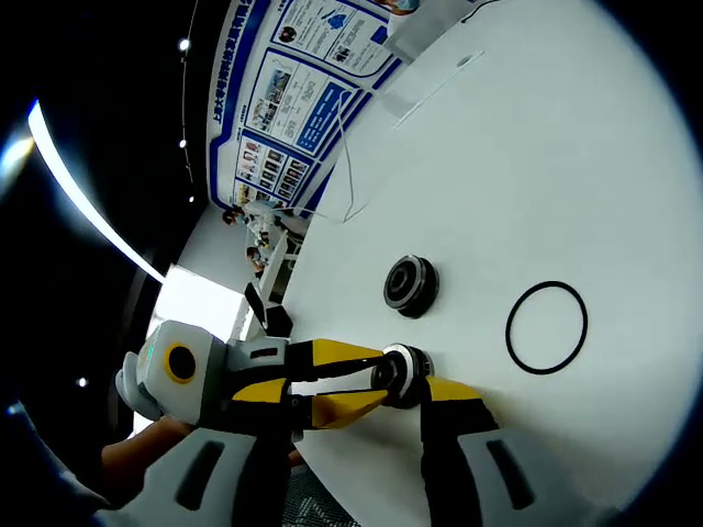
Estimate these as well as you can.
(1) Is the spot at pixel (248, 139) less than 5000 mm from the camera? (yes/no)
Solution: yes
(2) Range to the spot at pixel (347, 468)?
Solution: about 143 mm
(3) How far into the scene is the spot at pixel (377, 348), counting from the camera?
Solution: about 189 mm
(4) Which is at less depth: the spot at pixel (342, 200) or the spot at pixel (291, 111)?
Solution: the spot at pixel (342, 200)
